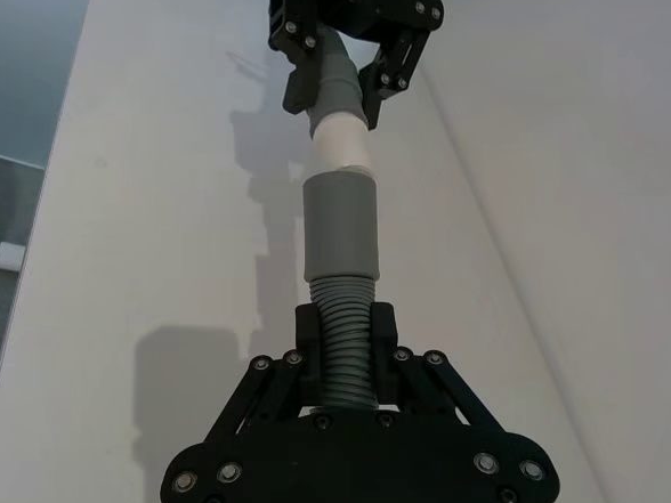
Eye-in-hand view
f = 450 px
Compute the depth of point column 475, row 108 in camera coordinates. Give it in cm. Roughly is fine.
The z-distance from the camera to point column 475, row 108 is 62 centimeters.
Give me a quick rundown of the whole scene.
Two black grippers face each other over a plain pale surface, one at the top and one at the bottom. The bottom one holds a ribbed hose with a smooth sleeve on its end, and the top one holds a tapered fitting with a white section lined up with that sleeve. Shadows fall on the surface to the left of the parts.
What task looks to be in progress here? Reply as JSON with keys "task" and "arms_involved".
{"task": "joining a hose end to a tube fitting, or separating them", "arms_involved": 2}
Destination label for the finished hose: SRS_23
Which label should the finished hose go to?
The finished hose should go to SRS_23.
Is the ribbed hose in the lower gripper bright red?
No, it's grey.
